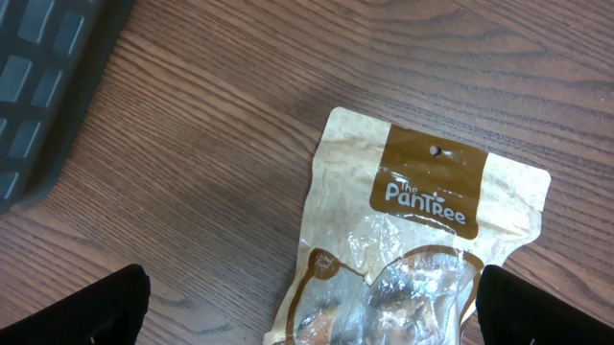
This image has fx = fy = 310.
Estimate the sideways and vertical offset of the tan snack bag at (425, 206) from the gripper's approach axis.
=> Right 75 mm, down 34 mm.
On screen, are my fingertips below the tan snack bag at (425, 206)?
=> Yes.
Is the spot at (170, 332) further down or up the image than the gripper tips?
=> Down.
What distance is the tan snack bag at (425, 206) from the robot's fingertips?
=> 128 mm.
